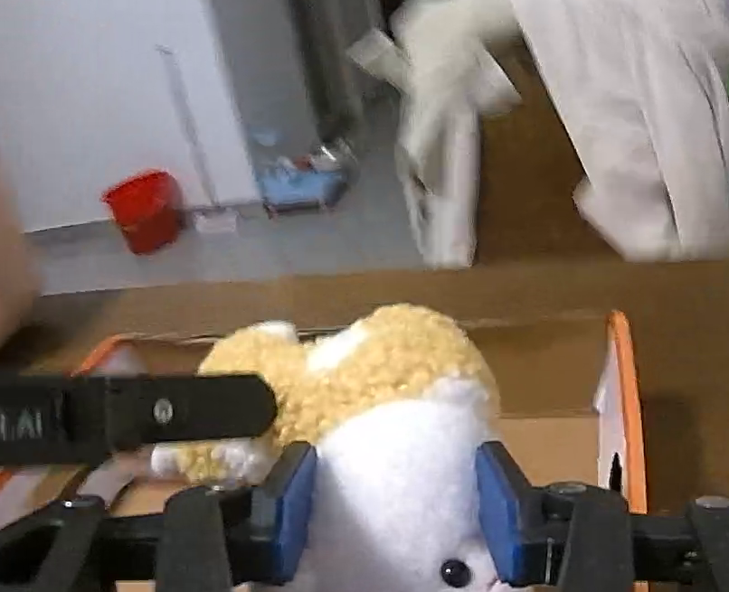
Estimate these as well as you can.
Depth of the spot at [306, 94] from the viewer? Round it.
340 centimetres
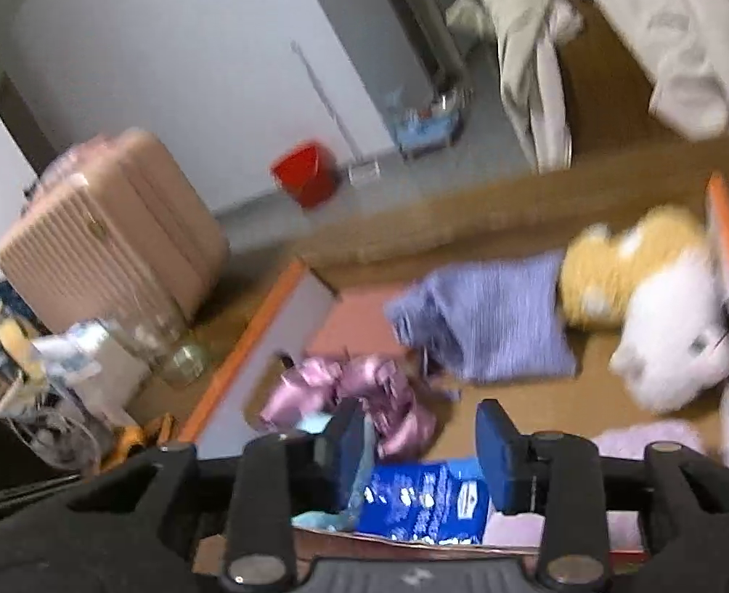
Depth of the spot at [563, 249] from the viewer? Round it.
34 centimetres
